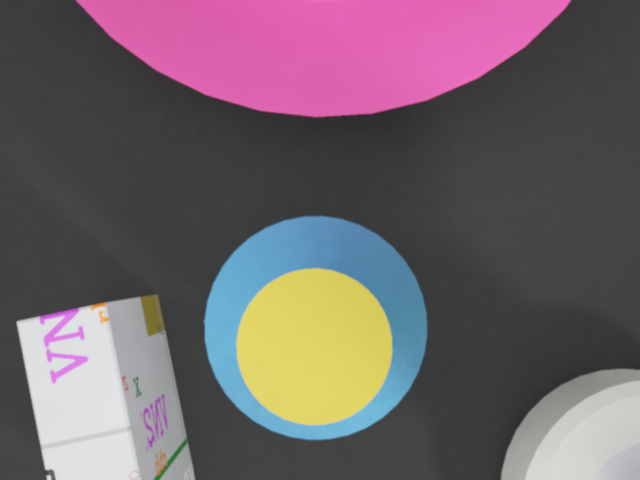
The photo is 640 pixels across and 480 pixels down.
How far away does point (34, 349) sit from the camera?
0.211 meters

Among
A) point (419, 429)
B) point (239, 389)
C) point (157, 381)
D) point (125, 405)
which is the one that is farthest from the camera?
point (419, 429)

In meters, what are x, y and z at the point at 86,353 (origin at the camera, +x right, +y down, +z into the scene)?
(-0.070, 0.034, 0.211)

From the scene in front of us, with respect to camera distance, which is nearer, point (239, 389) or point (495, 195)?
point (239, 389)

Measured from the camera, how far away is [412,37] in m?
0.273

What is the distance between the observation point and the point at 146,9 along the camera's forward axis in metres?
0.268

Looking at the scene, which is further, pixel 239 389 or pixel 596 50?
pixel 596 50

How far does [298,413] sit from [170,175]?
0.168 m

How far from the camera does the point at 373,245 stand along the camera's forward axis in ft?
0.576

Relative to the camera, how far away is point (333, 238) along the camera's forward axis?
0.561 ft

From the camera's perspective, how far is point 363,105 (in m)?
0.260

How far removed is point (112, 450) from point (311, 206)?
4.73 inches

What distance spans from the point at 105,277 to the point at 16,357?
47 millimetres

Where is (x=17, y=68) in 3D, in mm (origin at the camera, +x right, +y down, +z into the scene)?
(-122, -69, 285)

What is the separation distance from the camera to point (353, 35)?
0.906 ft

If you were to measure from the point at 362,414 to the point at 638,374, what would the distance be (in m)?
0.141

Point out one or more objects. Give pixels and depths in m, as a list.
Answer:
- bottle (315,327): 0.137 m

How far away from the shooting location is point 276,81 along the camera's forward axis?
0.265 meters
